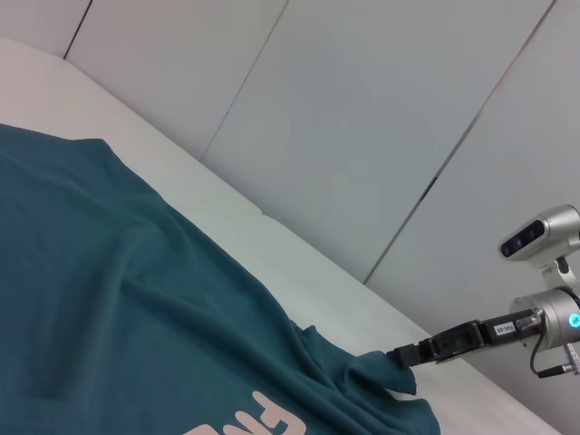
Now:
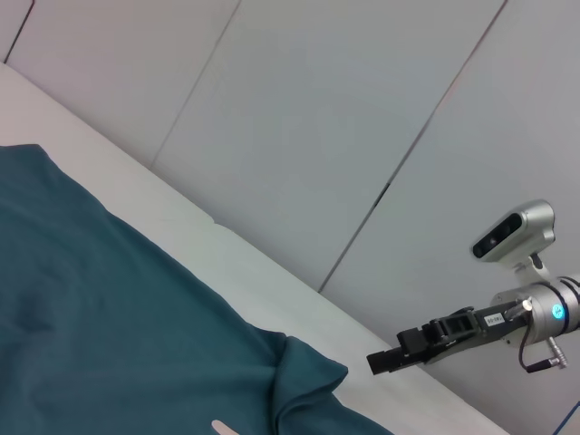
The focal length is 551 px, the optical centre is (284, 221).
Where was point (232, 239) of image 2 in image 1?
[278, 231]
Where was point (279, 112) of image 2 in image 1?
[326, 107]
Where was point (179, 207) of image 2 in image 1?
[229, 198]
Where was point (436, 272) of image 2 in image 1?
[481, 267]
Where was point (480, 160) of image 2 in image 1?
[529, 157]
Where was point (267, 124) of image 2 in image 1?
[314, 119]
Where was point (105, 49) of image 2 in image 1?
[160, 46]
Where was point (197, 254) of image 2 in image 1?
[246, 244]
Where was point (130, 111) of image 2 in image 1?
[182, 106]
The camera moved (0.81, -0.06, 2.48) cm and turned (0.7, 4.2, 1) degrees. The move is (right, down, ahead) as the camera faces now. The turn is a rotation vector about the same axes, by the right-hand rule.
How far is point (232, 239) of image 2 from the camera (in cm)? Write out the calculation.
Match in image 1: (278, 231)
Lens distortion: small
Without the rotation = (278, 231) rotated by (-0.7, -4.2, -1) degrees = (238, 238)
Parallax in x = 238 − 232 = 6 px, too small to triangulate
Depth ≈ 87.6 cm
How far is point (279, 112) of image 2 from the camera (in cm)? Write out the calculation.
Match in image 1: (326, 107)
Lens distortion: small
Without the rotation = (326, 107) rotated by (-0.7, -4.2, -1) degrees = (284, 114)
Parallax in x = 284 − 279 = 5 px, too small to triangulate
Depth ≈ 92.4 cm
